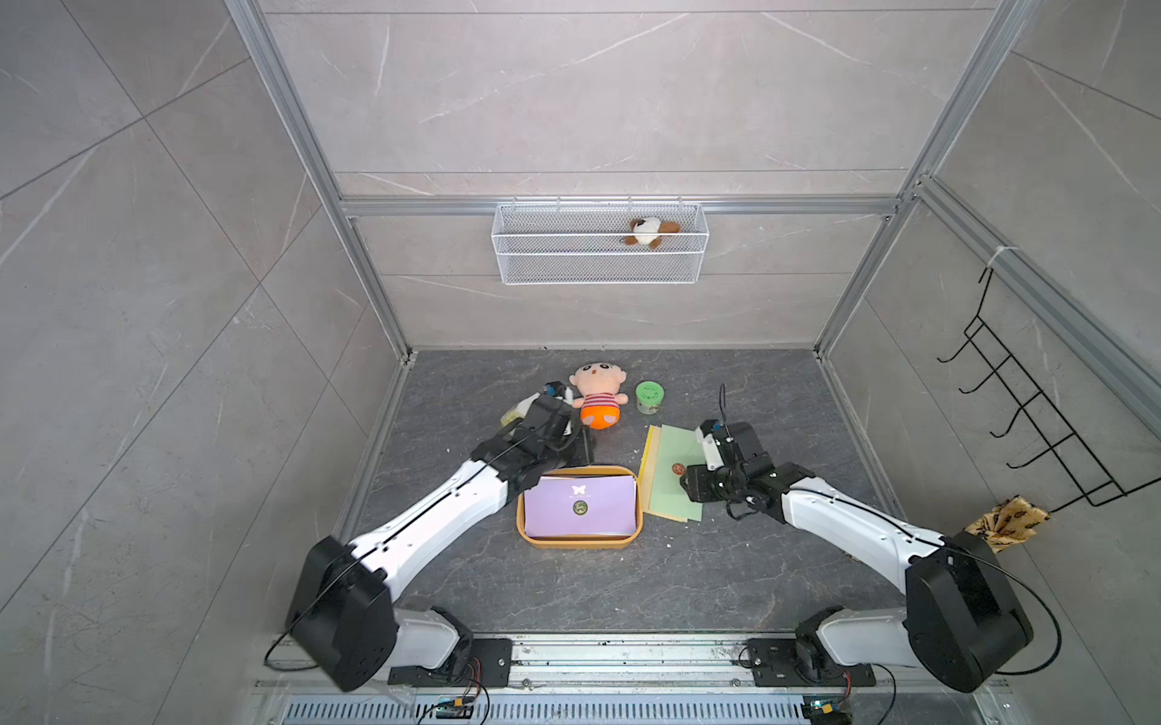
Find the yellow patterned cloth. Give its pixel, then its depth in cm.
(1010, 521), 67.0 cm
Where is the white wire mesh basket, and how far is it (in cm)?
(630, 243), 90.0 cm
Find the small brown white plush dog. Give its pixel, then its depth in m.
(649, 231), 0.883 m
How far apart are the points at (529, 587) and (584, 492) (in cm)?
20.3
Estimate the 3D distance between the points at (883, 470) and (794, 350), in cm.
37.8
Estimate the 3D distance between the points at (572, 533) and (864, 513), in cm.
53.1
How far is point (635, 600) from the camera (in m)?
0.821
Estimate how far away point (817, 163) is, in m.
0.885
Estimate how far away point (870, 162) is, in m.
0.885
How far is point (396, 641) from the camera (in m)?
0.460
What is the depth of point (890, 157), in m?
0.875
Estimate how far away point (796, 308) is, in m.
1.161
